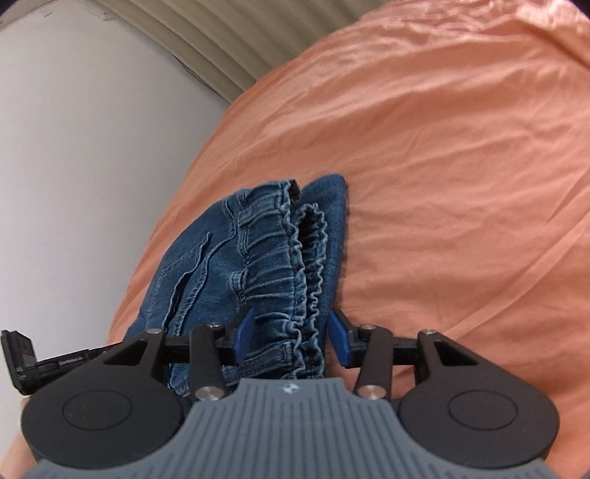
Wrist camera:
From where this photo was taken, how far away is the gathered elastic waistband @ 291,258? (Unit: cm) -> It's about 14.2 centimeters away.
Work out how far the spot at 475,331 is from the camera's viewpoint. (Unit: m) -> Depth: 0.097 meters.
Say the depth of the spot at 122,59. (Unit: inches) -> The camera is 40.6 inches from the spot at 122,59.
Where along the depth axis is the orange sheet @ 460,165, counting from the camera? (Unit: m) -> Approximately 0.143 meters.
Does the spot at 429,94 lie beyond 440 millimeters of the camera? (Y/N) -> N
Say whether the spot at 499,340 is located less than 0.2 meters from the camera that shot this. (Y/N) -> Y
